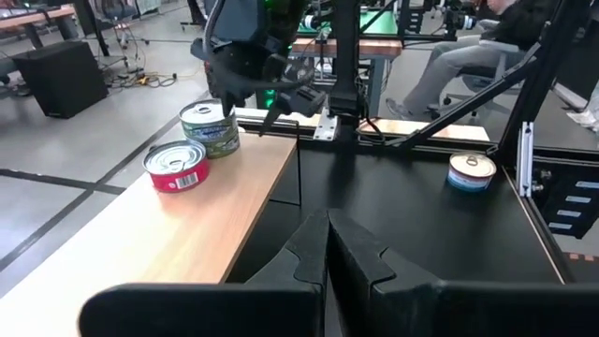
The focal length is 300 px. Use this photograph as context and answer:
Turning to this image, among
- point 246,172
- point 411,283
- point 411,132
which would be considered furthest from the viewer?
point 411,132

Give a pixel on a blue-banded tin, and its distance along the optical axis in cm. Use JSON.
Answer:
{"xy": [470, 170], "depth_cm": 60.6}

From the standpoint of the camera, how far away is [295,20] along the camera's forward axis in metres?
0.345

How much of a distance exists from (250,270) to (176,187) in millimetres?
179

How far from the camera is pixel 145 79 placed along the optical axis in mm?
3707

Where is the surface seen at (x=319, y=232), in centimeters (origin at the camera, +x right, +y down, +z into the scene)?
(0.5, 1.7, 8.3)

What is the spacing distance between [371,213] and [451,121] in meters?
0.287

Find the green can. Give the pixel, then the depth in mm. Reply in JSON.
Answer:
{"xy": [211, 128], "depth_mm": 448}

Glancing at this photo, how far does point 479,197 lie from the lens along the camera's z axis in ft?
1.988

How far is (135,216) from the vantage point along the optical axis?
1.243 feet

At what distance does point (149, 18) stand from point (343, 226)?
702.0cm

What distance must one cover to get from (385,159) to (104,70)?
4.431 metres

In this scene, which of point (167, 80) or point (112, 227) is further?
point (167, 80)

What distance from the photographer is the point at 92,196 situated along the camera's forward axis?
6.429 ft

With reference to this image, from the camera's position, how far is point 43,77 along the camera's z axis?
2.679 m

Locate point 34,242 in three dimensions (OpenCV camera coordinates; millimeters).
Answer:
(-1462, 392, 1641)

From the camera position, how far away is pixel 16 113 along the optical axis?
9.847 ft

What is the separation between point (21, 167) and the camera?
2.249 m

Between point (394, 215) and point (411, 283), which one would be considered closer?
point (411, 283)
